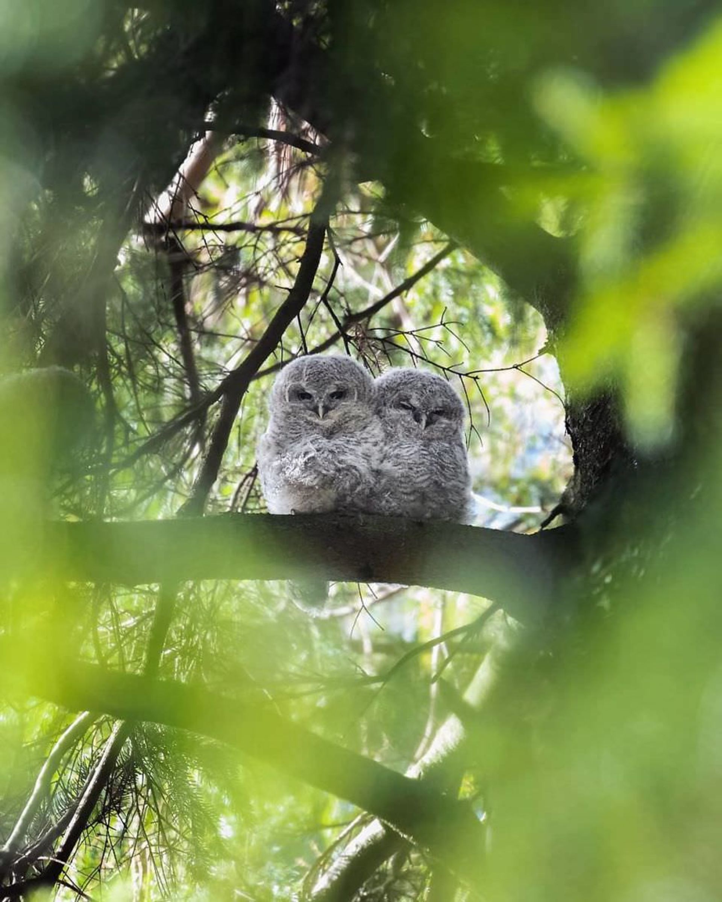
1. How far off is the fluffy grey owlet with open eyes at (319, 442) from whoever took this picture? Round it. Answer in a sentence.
Along the camera's viewing axis, the fluffy grey owlet with open eyes at (319, 442) is 1.6 meters out.
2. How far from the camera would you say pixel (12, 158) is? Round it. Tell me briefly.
Pixel (12, 158) lies at roughly 1.2 meters from the camera.
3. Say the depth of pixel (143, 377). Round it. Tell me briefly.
The depth of pixel (143, 377) is 1.7 meters.
